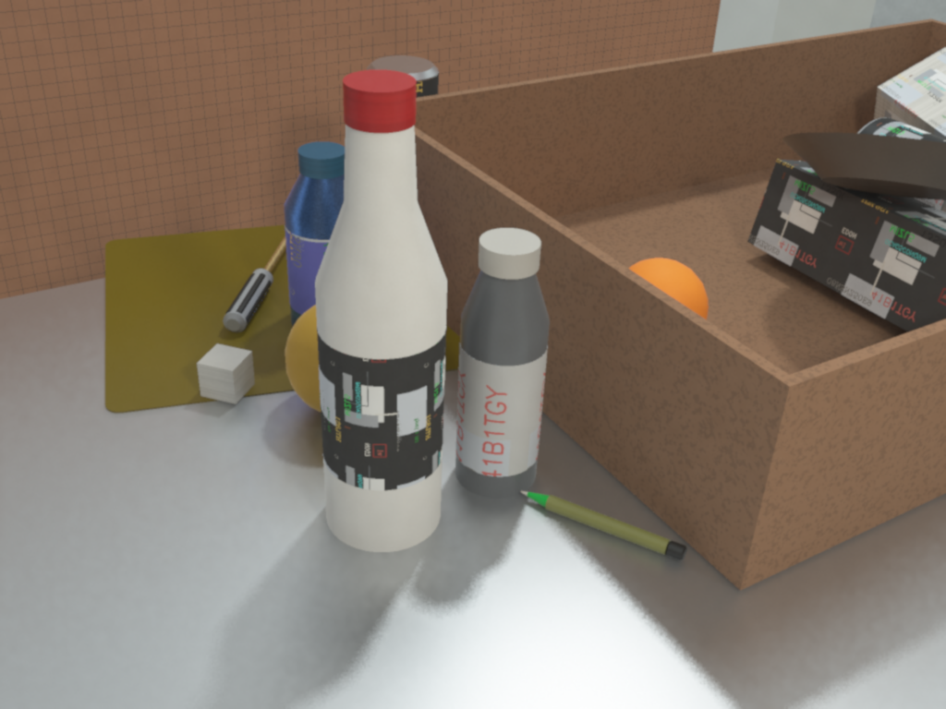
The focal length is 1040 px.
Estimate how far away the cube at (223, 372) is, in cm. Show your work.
Physical size ≈ 3.4 cm
Edges: (198, 367), (253, 379)
Size in pixels = √((253 − 198)² + (379 − 367)²) = 56 px
Distance = focal length × physical size ÷ size in pixels = 1040 × 3.4 ÷ 56 = 63.1 cm
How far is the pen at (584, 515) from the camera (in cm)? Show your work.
Physical size ≈ 9.2 cm
Edges: (521, 491), (685, 554)
Size in pixels = √((685 − 521)² + (554 − 491)²) = 176 px
Distance = focal length × physical size ÷ size in pixels = 1040 × 9.2 ÷ 176 = 54.4 cm
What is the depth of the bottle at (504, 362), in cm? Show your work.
Physical size ≈ 4.4 cm
Edges: (459, 360), (545, 365)
Size in pixels = √((545 − 459)² + (365 − 360)²) = 86 px
Distance = focal length × physical size ÷ size in pixels = 1040 × 4.4 ÷ 86 = 53.2 cm
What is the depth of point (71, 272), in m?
1.075
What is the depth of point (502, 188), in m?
0.614
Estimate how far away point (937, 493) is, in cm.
57.4
